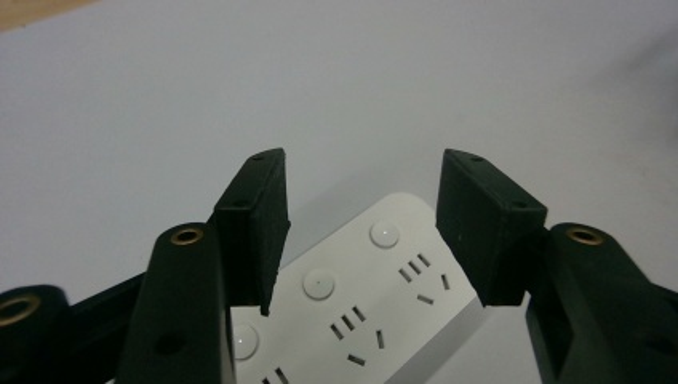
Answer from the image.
the round button at (319, 280) width (real) (inches): 0.5
the round button at (319, 280) observed depth (inches): 6.5
